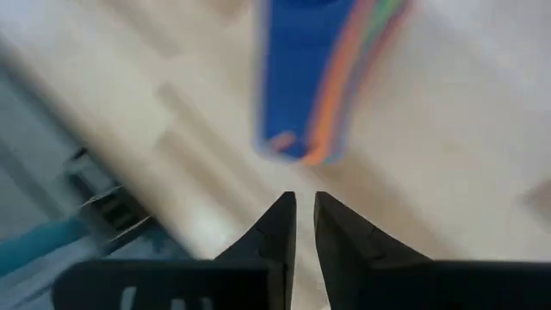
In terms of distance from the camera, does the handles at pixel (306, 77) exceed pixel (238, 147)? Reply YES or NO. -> NO
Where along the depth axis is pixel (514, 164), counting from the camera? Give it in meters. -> 0.171
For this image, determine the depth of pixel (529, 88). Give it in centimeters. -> 16.0
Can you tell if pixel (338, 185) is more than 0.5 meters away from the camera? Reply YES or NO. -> NO
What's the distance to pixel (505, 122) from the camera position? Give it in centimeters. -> 16.7
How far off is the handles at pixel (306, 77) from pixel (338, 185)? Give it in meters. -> 0.082
